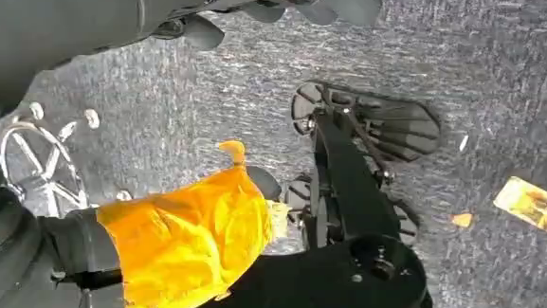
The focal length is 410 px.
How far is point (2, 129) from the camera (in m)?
1.08
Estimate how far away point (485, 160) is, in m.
0.59
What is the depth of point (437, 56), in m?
0.58
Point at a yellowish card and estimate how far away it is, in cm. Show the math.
Location: (534, 203)
Endpoints: (525, 221), (541, 188)
Apparent span = √((541 − 525)² + (221 − 188)²) = 37 px
Real span ≈ 5.4 cm
Distance from the camera = focal length × real span ÷ apparent span = 410 × 5.4 ÷ 37 = 59.8 cm
